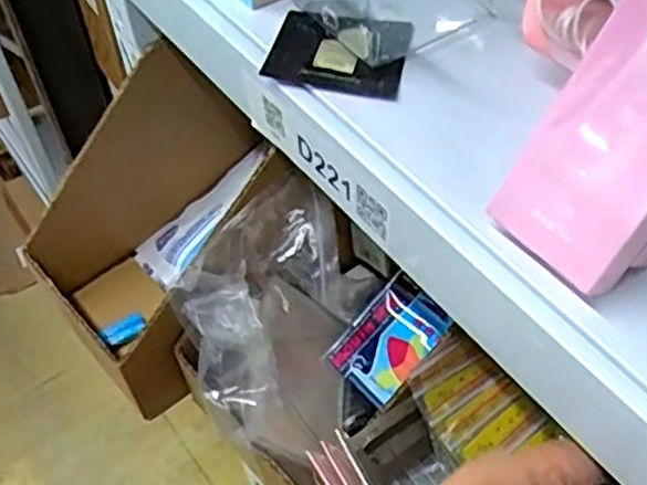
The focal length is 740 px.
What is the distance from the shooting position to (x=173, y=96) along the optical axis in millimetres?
602

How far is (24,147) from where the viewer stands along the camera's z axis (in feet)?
4.857

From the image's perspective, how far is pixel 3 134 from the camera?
145.8 centimetres

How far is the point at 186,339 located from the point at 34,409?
56.44 inches

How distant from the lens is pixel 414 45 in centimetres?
39.5

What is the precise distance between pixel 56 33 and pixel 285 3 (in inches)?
39.97

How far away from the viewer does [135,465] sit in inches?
67.00

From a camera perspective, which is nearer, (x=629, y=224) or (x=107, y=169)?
(x=629, y=224)

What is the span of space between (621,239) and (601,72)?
0.062 metres

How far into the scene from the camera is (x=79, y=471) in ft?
5.507

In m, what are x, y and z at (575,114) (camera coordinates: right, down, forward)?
(0.095, -0.049, 0.279)

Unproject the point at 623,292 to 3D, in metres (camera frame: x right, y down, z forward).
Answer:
(0.120, 0.020, 0.294)

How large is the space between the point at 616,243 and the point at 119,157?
1.425ft

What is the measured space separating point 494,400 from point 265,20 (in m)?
0.257

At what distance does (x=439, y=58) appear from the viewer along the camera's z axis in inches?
15.54

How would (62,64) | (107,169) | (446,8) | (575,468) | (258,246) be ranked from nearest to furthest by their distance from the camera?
(575,468), (446,8), (258,246), (107,169), (62,64)

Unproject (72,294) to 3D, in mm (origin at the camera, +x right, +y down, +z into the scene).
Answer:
(-222, 46, 660)

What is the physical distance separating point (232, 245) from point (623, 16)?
0.303 m

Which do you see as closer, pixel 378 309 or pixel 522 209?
pixel 522 209

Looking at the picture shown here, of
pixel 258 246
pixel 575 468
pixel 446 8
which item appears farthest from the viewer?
pixel 258 246

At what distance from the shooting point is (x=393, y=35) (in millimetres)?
395

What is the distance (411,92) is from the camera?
37.7 cm

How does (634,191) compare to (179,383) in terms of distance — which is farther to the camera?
(179,383)
